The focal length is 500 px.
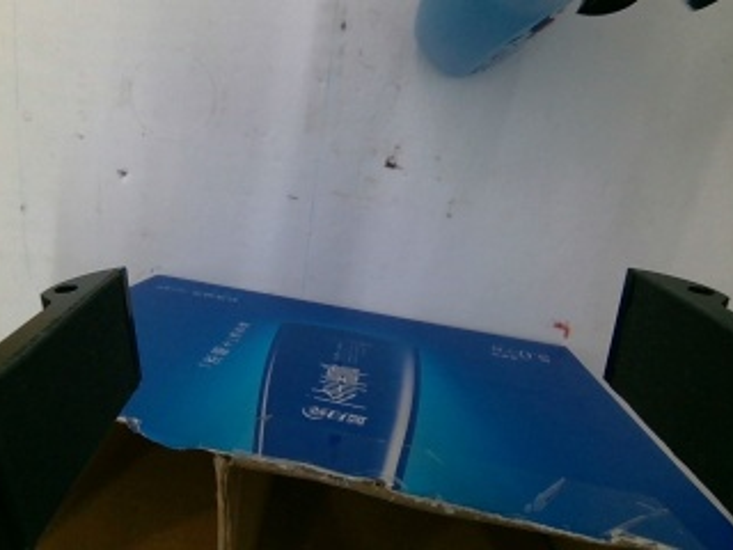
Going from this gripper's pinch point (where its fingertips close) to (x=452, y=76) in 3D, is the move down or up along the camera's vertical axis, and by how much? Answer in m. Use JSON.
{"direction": "up", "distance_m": 0.110}

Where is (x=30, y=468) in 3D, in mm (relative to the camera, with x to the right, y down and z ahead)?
(-45, 26, 63)

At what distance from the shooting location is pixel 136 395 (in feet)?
0.498

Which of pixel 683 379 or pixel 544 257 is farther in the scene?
pixel 544 257

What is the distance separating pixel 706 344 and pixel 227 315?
0.659 ft

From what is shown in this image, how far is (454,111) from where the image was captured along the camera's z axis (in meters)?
0.268

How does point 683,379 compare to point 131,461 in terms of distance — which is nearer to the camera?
point 683,379

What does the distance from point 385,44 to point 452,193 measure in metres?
0.086

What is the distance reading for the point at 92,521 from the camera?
0.738ft

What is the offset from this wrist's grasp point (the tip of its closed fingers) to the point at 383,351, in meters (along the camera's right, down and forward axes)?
(0.007, 0.028, 0.118)

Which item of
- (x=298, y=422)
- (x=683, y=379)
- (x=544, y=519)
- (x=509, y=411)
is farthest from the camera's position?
(x=509, y=411)

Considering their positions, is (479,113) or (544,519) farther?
(479,113)

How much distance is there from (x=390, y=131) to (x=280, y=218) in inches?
3.05

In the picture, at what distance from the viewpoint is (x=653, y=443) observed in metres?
0.192

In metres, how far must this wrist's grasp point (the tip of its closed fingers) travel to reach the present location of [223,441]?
0.062

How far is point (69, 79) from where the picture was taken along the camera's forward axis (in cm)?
26.7

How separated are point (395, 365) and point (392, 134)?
0.127 meters

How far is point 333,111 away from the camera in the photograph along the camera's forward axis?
269mm

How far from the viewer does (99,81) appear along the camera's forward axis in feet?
0.878

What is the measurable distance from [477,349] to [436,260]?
0.056 metres

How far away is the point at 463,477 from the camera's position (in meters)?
0.146

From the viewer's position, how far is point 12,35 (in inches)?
10.35

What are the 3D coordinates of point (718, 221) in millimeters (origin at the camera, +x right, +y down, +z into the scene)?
(187, -29, 278)

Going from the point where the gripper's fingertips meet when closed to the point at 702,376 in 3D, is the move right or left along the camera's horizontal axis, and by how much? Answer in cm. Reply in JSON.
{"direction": "right", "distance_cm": 5.3}

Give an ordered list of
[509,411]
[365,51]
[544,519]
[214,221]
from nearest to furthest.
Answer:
1. [544,519]
2. [509,411]
3. [365,51]
4. [214,221]

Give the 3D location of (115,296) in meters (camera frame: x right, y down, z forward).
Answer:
(-0.046, 0.004, 0.088)

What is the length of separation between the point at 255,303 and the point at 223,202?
6.3cm
